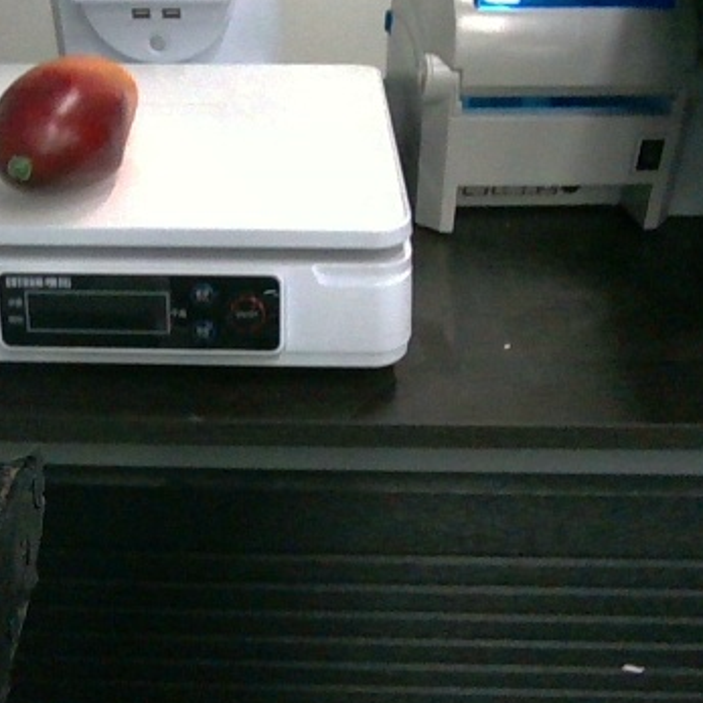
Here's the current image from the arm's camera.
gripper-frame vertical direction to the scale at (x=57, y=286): down
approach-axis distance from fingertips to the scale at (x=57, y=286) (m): 0.251
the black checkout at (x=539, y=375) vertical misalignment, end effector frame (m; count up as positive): -0.178
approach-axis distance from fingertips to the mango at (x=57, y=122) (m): 0.278
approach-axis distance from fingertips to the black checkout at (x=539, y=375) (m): 0.269
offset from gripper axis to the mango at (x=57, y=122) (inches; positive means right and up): [-4.7, -1.8]
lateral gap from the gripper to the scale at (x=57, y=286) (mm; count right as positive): -121
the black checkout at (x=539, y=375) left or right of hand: right
